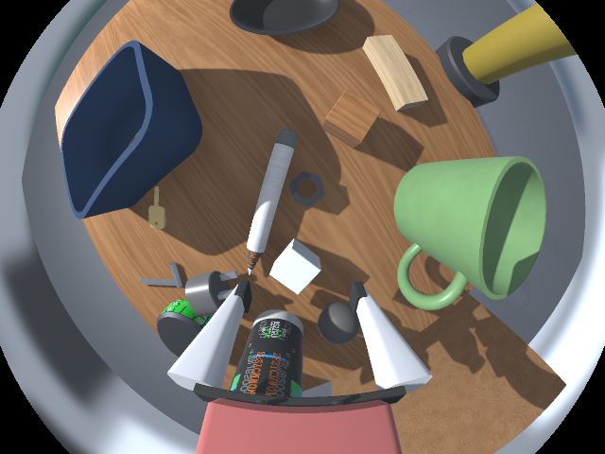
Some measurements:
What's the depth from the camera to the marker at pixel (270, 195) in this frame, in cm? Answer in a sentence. Along the camera's viewing axis, the marker at pixel (270, 195) is 15.7 cm out.
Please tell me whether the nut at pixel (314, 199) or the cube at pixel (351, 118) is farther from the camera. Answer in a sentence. Of the pair the nut at pixel (314, 199) and the cube at pixel (351, 118), the one farther out is the nut.
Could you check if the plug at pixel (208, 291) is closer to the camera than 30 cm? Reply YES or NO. YES
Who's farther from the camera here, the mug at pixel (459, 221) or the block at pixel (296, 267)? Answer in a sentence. Looking at the mug at pixel (459, 221) and the block at pixel (296, 267), the one further back is the block.
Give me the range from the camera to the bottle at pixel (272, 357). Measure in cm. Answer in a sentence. The bottle at pixel (272, 357) sits 13.4 cm from the camera.
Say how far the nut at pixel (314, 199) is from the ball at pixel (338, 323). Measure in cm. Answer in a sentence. The actual distance between the nut at pixel (314, 199) and the ball at pixel (338, 323) is close to 10.8 cm.
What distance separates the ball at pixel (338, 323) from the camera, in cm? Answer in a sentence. The camera's distance to the ball at pixel (338, 323) comes out to 15.8 cm.
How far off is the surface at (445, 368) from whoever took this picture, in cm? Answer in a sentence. Relative to the camera, the surface at (445, 368) sits at a depth of 33.5 cm.
